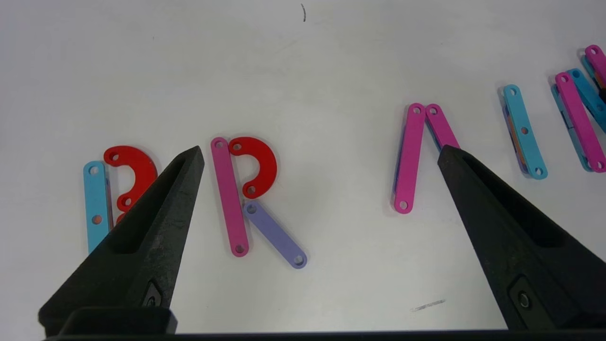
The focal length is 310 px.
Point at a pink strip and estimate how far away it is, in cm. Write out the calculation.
Pixel: (221, 157)
Edges: (218, 137), (241, 256)
Apparent size = sqrt((241 - 218)^2 + (256 - 137)^2) = 121 px
True size ≈ 13.1 cm
Distance from the camera = focal length * true size / apparent size = 310 * 13.1 / 121 = 33.6 cm
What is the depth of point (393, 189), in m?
0.344
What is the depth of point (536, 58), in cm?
40.8
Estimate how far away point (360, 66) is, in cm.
38.5
